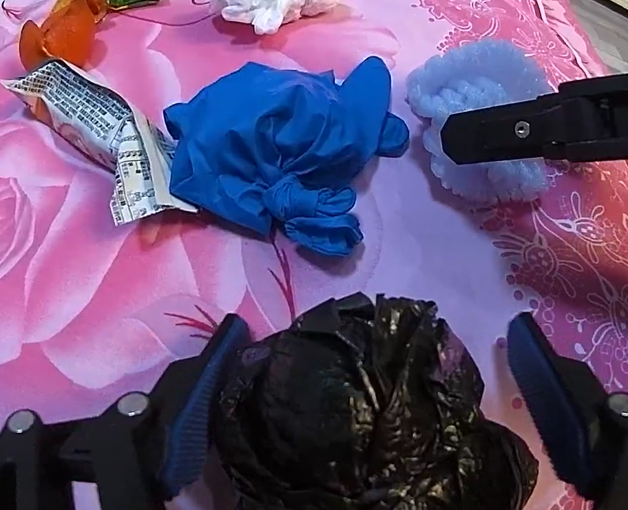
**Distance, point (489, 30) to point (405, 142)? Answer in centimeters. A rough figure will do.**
About 14 cm

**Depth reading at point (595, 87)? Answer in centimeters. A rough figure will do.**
About 8 cm

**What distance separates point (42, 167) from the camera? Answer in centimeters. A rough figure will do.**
About 16 cm

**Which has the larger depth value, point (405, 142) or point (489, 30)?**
Point (489, 30)

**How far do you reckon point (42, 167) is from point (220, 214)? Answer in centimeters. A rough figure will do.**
About 10 cm

